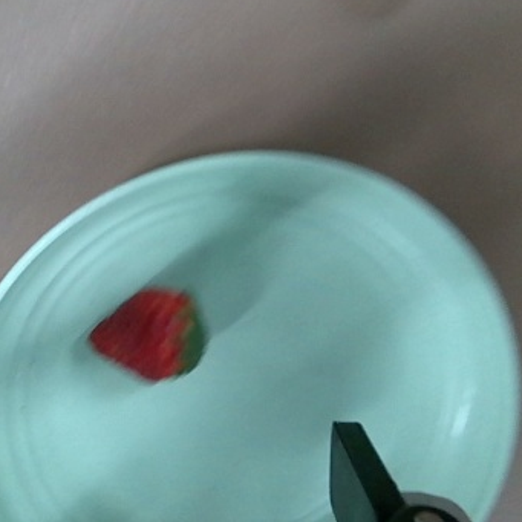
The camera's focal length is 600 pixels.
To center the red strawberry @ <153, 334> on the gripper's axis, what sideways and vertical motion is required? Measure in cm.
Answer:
left 0.3cm, up 2.1cm
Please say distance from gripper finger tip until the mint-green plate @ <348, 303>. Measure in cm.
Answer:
~9.0cm
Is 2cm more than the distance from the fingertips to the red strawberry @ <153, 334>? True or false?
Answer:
false
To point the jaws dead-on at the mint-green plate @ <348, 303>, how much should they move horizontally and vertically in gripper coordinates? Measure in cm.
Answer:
right 6.7cm, up 2.3cm
